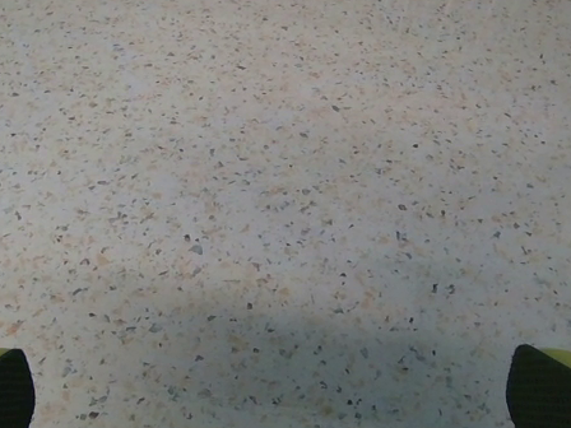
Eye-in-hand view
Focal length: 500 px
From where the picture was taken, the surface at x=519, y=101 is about 27 cm away.
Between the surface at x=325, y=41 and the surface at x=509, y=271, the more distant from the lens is the surface at x=325, y=41.
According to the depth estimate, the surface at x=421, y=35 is 30 cm from the camera.
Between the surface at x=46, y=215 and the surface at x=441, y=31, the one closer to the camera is the surface at x=46, y=215.
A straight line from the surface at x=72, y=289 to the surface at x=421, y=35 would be 24 cm long.
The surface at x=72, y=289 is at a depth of 18 cm.
